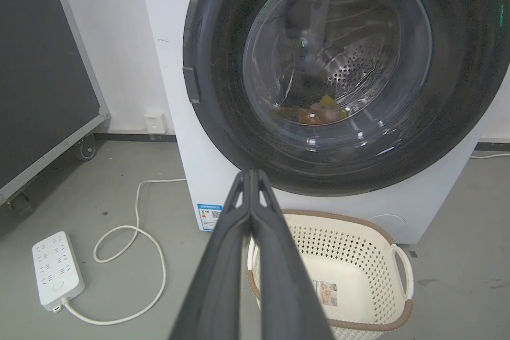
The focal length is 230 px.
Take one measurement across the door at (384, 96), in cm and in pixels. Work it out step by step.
Actual size ~ 48.5 cm
Edge pixels: (189, 96), (494, 96)
Size in pixels = 494 - 189 = 305 px
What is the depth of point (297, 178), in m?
0.482
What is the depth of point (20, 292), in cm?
58.7
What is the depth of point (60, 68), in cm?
85.3
